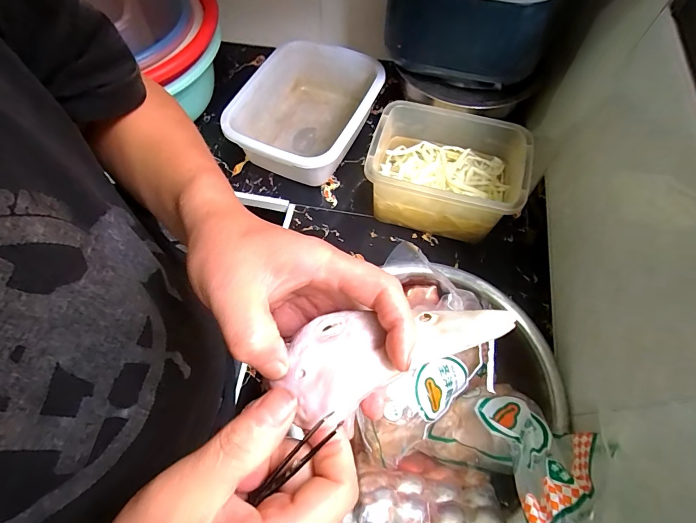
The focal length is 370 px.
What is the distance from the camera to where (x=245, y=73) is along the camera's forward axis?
905mm

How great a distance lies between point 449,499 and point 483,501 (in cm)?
3.8

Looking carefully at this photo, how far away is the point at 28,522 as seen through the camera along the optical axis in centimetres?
19.5

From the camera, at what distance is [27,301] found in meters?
0.195

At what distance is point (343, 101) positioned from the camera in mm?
827

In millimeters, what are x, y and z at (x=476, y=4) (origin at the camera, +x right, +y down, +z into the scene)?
(174, -349, 504)

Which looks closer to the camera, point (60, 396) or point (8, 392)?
point (8, 392)

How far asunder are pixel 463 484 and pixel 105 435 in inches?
15.74

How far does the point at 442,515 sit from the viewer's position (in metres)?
0.415

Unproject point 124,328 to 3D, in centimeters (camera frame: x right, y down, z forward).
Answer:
(-14.9, 4.4, 24.6)

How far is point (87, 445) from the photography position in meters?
0.226

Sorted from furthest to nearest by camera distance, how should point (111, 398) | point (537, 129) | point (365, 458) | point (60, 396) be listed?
point (537, 129) → point (365, 458) → point (111, 398) → point (60, 396)

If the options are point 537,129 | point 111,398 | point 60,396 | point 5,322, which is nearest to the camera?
point 5,322

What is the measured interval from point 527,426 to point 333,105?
2.392 feet

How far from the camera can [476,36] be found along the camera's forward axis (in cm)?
56.6

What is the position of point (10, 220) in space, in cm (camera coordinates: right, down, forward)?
(-16.6, -2.0, 18.2)

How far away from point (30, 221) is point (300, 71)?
74.0 cm

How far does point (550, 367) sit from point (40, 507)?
50.6cm

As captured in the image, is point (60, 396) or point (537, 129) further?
point (537, 129)

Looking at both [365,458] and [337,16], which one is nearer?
[365,458]

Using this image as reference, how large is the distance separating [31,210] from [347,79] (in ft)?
2.368

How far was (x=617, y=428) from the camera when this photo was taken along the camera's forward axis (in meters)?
0.367

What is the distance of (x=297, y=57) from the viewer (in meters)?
0.797
